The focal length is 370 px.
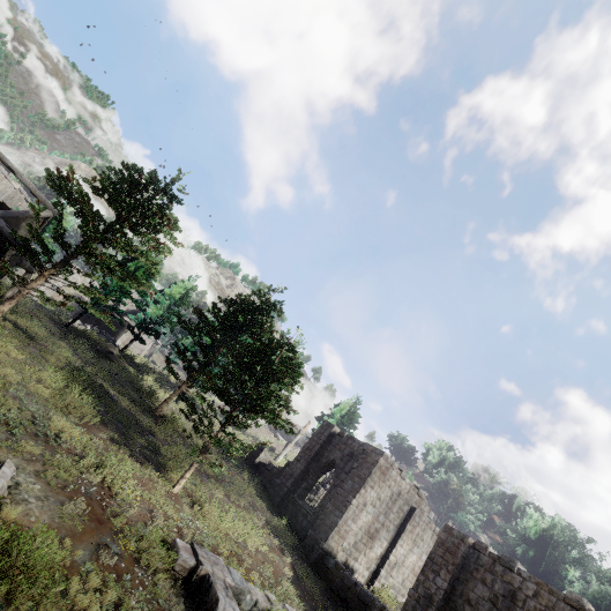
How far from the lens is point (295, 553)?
1741 centimetres

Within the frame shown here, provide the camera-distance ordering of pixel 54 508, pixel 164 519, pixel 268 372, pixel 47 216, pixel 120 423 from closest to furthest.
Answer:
pixel 54 508 → pixel 164 519 → pixel 268 372 → pixel 120 423 → pixel 47 216

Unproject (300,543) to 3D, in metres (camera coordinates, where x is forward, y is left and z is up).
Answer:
(19.45, 0.23, -13.03)

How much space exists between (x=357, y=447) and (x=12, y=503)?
1798 cm

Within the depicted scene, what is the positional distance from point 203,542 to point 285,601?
142 inches

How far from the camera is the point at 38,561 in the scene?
607cm

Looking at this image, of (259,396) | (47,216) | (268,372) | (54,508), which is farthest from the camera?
(47,216)

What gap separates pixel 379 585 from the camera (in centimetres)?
2052

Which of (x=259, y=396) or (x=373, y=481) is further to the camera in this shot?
(x=373, y=481)

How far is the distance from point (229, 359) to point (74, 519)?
7.18 m

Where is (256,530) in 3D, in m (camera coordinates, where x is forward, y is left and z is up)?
(15.65, 2.10, -9.89)

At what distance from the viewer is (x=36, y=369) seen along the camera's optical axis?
583 inches

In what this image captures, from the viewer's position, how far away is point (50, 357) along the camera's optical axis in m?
17.4

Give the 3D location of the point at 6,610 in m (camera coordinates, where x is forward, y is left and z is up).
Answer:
(5.69, 4.76, -4.88)

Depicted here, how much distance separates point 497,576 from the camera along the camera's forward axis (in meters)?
13.6

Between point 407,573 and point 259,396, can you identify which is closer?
point 259,396

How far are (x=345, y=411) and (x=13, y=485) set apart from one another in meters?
34.8

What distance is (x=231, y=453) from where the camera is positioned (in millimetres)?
14420

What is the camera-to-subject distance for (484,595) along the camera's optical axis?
44.1 feet

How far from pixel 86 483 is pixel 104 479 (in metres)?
0.93

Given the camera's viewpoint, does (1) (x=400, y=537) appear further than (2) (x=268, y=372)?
Yes

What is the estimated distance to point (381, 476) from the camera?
66.9 feet

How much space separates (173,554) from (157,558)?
21.4 inches
